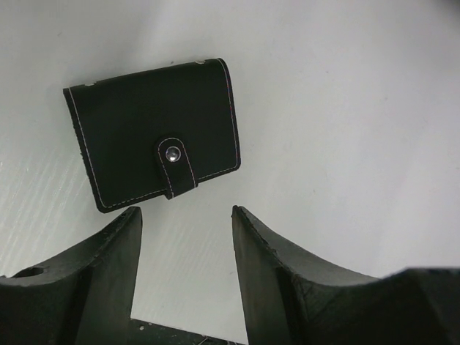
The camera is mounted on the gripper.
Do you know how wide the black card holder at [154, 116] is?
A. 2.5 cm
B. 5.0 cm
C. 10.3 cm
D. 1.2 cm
C. 10.3 cm
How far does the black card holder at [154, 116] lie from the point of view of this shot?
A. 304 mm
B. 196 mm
B. 196 mm
